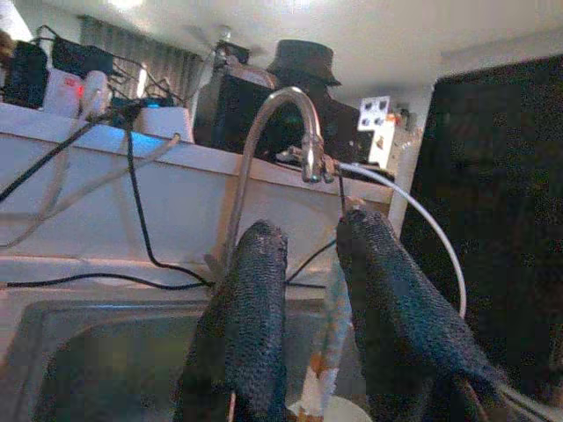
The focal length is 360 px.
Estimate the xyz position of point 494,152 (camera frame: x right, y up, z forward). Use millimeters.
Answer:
(318, 92, 527)

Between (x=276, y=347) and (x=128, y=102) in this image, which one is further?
(x=128, y=102)

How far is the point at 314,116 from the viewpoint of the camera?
414mm

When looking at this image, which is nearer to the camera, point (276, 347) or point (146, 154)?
point (276, 347)

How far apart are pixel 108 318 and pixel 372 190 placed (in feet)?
1.73

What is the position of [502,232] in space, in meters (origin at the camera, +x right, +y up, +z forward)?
(0.316, -0.026, 0.506)

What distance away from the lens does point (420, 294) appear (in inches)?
2.59

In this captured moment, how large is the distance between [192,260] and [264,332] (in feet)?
1.82

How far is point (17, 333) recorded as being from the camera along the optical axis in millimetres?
388

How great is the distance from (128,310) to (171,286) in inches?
3.82

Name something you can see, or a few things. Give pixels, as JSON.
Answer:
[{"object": "stick", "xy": [330, 342]}]

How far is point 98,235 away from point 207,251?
16.6cm

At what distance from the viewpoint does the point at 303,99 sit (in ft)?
1.40

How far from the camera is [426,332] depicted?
0.06 metres

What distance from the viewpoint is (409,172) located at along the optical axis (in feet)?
2.09

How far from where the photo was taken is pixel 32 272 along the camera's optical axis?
490 mm

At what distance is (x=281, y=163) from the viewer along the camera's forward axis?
61.8cm

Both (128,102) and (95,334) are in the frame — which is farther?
(128,102)
